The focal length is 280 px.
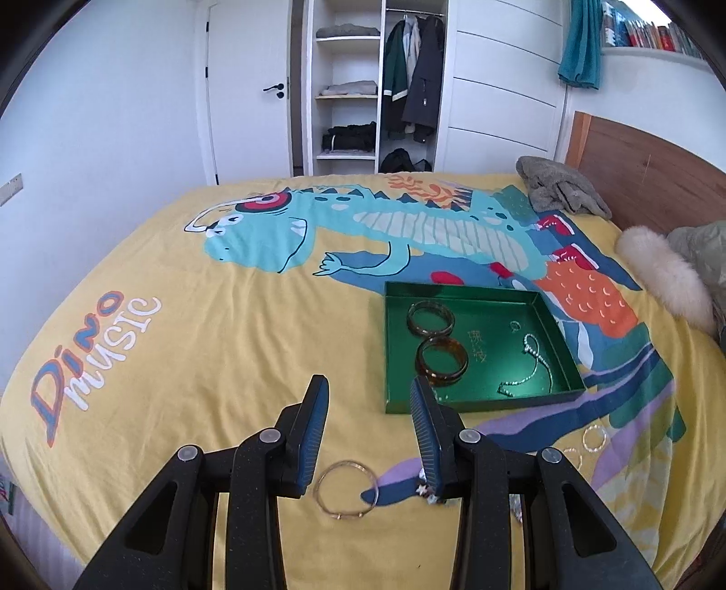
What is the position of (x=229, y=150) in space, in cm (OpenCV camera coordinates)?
(-113.5, -128.9, 180.0)

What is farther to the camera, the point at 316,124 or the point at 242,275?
the point at 316,124

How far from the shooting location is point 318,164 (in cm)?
150.3

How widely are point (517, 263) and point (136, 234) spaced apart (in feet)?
3.912

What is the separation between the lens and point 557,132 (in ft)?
3.598

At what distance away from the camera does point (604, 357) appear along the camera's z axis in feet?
1.186

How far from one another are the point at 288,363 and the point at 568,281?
0.600m

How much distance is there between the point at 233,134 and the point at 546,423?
2443 millimetres

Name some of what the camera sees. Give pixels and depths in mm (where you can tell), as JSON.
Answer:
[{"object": "thin gold bangle", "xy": [346, 489]}, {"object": "dinosaur bedspread", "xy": [204, 327], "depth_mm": 414}, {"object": "green tray", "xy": [480, 401], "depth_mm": 306}, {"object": "dark bangle", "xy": [430, 316]}]

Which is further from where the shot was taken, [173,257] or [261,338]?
[173,257]

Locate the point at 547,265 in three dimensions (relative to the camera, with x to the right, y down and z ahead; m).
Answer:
(0.437, -0.107, 0.578)

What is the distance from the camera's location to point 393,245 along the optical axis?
609 mm

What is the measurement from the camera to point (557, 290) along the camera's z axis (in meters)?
0.502

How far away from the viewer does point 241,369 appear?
1.185 ft

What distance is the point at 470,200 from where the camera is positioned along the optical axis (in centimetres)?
87.0

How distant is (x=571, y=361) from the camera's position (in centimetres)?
34.9

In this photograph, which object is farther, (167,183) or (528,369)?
(167,183)

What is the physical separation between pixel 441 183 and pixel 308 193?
20.81 inches
